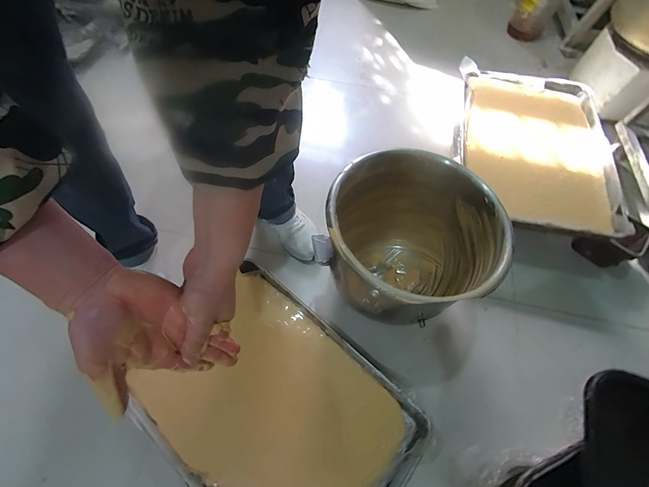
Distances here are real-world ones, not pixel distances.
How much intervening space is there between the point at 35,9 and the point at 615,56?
1.578 metres

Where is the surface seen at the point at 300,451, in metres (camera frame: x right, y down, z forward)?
(-0.051, 0.440, 0.654)

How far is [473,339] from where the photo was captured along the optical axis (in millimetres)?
778

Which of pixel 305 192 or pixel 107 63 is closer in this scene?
pixel 305 192

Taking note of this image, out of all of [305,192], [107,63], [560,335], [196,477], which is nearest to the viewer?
[196,477]

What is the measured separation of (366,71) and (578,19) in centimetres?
104.5

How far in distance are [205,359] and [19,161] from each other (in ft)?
0.856

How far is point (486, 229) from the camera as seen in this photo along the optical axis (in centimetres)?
63.5

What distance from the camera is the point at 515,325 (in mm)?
786

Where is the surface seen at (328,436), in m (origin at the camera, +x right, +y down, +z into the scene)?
(0.008, 0.420, 0.673)

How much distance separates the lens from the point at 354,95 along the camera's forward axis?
4.156ft

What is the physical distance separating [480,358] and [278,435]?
0.507 metres

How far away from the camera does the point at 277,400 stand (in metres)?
0.699

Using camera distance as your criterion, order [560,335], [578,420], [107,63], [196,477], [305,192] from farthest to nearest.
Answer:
[107,63] → [305,192] → [560,335] → [578,420] → [196,477]

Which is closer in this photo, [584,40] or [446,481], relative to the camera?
[446,481]

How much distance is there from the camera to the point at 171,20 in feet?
0.815

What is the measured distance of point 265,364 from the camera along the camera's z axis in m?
0.724

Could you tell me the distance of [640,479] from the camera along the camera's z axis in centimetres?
26.7

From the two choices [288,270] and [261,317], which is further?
[288,270]

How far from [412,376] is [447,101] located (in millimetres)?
959

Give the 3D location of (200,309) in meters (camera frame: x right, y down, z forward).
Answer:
(-0.134, 0.071, 0.335)

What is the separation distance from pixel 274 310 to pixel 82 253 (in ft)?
1.659

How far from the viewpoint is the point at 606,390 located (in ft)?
0.943
